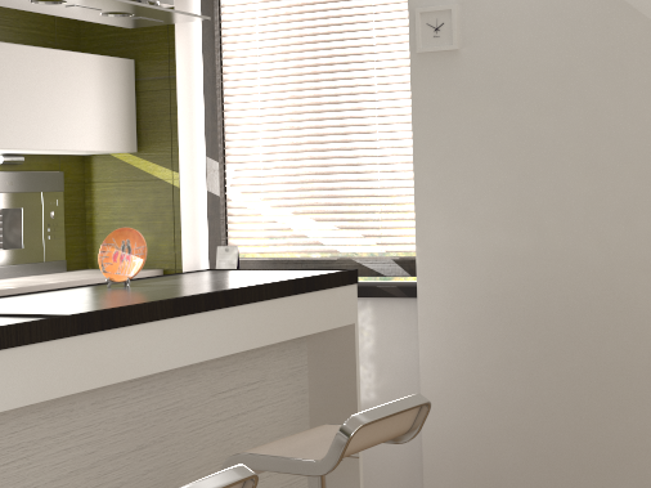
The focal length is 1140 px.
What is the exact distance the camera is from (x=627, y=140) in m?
4.15

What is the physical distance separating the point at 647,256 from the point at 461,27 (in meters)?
1.17

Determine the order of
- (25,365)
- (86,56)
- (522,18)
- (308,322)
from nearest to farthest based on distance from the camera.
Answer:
(25,365), (308,322), (522,18), (86,56)

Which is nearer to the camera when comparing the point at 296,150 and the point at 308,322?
the point at 308,322

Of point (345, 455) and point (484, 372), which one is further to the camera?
point (484, 372)

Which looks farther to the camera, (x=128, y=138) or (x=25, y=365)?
(x=128, y=138)

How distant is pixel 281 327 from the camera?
12.3ft

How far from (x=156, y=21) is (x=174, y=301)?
99 cm

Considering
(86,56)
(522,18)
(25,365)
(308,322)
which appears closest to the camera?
(25,365)

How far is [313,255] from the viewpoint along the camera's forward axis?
14.4 metres

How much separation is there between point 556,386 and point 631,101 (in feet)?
3.71

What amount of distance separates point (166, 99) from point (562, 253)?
2.06 metres

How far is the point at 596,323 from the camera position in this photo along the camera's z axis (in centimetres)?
426

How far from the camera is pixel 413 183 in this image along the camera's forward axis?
4.96 metres

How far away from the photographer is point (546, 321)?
4.36 meters

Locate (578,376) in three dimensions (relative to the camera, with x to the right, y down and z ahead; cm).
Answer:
(96, 51, 431)

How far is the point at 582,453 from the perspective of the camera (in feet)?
14.2

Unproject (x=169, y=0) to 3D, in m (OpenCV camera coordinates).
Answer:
(-0.50, -0.78, 3.71)

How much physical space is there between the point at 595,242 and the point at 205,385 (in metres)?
1.55

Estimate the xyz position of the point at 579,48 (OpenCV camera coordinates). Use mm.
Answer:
(961, -741, 4227)

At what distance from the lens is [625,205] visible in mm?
4174

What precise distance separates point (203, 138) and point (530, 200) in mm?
1810

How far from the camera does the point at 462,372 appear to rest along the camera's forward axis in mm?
4556
